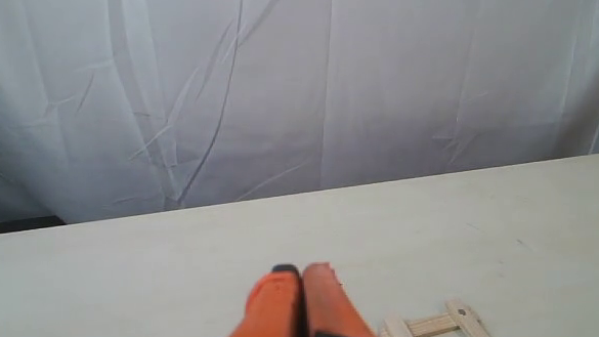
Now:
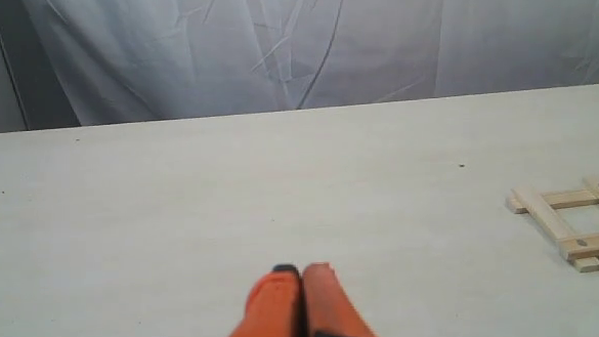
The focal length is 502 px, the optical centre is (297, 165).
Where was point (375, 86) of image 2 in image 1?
[263, 168]
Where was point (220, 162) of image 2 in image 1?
[91, 292]
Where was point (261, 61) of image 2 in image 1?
[143, 148]
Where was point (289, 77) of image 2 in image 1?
[174, 162]
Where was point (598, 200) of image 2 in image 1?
[458, 327]
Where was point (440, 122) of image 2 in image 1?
[322, 225]
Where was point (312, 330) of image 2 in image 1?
on the gripper
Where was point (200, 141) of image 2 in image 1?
[69, 261]
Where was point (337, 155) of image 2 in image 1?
[218, 275]
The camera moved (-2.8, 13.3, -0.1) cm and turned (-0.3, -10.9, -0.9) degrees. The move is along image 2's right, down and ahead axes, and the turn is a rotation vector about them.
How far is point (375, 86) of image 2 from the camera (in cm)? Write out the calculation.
In image 1: (263, 168)
Lens distortion: small
With the camera's turn undone = (263, 168) rotated by (0.3, 10.9, 0.9) degrees = (359, 166)
Parallax in y = 166 - 86 = 80 px
Pixels from centre = 166 - 165 = 1 px
Depth = (focal length * move down - pixels from centre * move ahead) / parallax = (502 * 13.3 - 1 * (-0.1)) / 80 = (6676.6 - (-0.1)) / 80 = 6676.7 / 80 = 83.5 cm
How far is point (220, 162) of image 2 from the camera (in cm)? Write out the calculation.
In image 1: (91, 292)
Lens distortion: small
With the camera's turn undone = (91, 292) rotated by (0.3, 10.9, 0.9) degrees = (194, 280)
Parallax in y = 280 - 162 = 118 px
Pixels from centre = 280 - 165 = 115 px
Depth = (focal length * move down - pixels from centre * move ahead) / parallax = (502 * 13.3 - 115 * (-0.1)) / 118 = (6676.6 - (-11.5)) / 118 = 6688.1 / 118 = 56.7 cm
